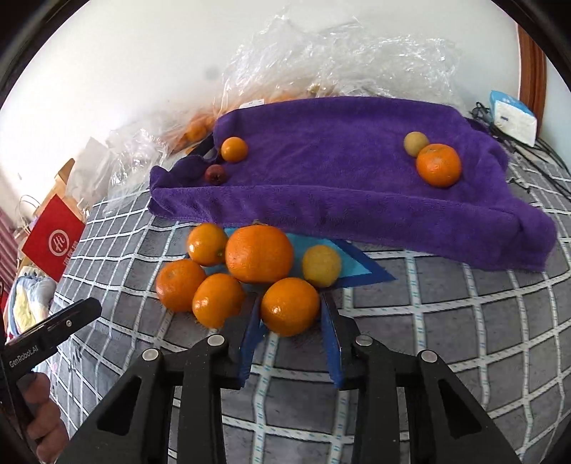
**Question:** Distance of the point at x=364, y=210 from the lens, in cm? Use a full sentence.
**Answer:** Seen from the camera, the point at x=364, y=210 lies at a depth of 12.7 cm.

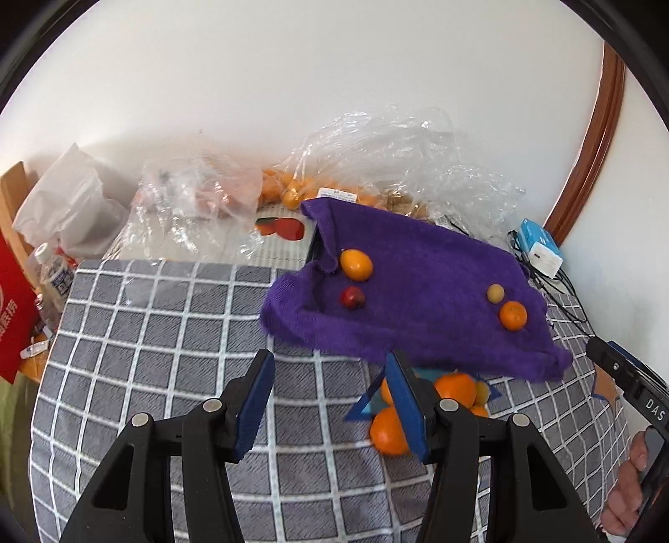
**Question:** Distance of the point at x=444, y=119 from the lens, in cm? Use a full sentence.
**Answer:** Seen from the camera, the point at x=444, y=119 lies at a depth of 35.6 cm.

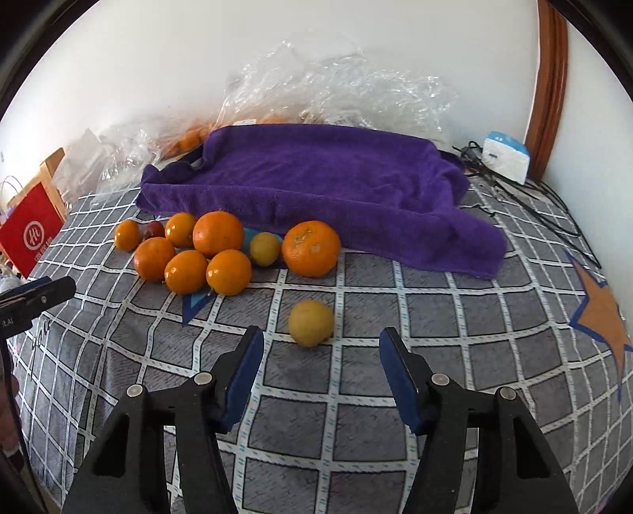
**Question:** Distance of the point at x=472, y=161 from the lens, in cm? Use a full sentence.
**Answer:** Seen from the camera, the point at x=472, y=161 lies at a depth of 31.7 cm.

